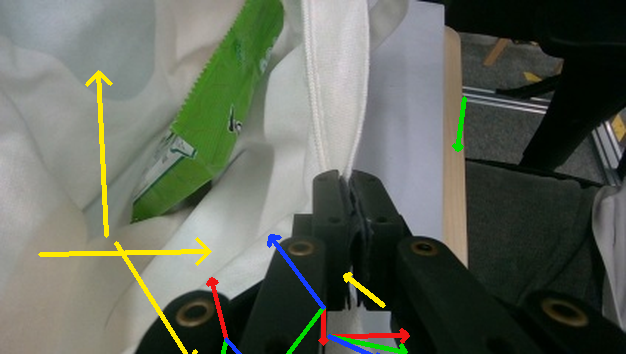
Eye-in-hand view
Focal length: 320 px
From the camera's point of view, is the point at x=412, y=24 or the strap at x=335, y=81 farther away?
point at x=412, y=24
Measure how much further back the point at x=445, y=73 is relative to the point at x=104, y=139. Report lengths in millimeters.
120
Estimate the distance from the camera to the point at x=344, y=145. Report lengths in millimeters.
123
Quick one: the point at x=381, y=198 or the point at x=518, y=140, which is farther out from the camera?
point at x=518, y=140
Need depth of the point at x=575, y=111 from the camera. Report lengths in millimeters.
411
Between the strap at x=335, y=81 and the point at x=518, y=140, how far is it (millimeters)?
1250
